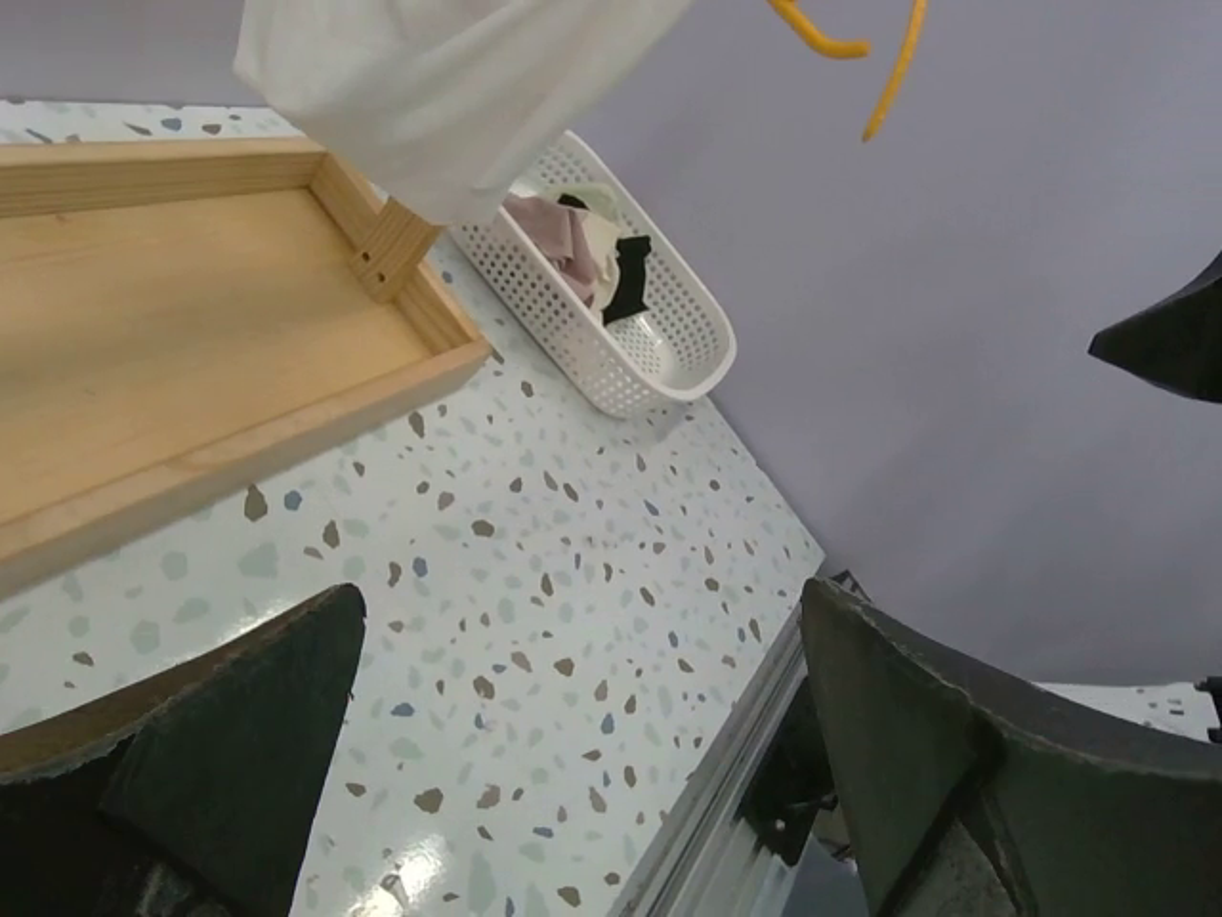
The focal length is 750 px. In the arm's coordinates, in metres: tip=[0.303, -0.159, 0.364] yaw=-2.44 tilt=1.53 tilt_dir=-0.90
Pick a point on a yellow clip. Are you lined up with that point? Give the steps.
Yellow clip: at (821, 42)
Going straight down, the gripper lands at: (163, 866)
Error right in the image ~ 0.078 m
Error up in the image ~ 0.267 m
Image right, in the arm's axes = (cos(yaw), sin(yaw)) = (cos(-2.44), sin(-2.44)) = (-0.764, -0.645)
Image up, in the arm's axes = (-sin(yaw), cos(yaw)) = (0.645, -0.764)
Move = error right * image right + error up * image up = 0.078 * (-0.764, -0.645) + 0.267 * (0.645, -0.764) = (0.113, -0.254) m
New position = tip + move = (0.303, -0.159) + (0.113, -0.254) = (0.416, -0.413) m
Distance to move = sqrt(0.113**2 + (-0.254)**2) = 0.278 m
Lined up (within 0.02 m)? 0.278 >= 0.02, so no
